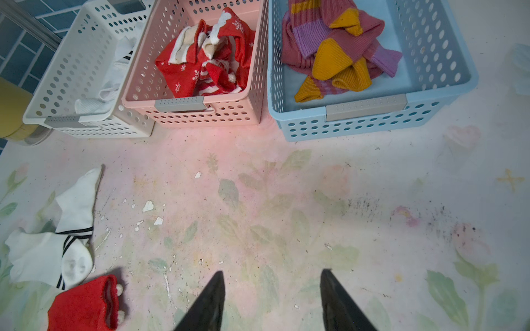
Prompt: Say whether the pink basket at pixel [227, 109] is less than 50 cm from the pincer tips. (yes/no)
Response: yes

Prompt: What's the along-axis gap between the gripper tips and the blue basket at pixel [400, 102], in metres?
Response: about 0.143 m

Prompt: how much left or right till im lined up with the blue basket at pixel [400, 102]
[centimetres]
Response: 13.8 cm right

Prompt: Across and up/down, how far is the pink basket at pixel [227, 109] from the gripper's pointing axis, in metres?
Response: 0.063 m left, 0.039 m up

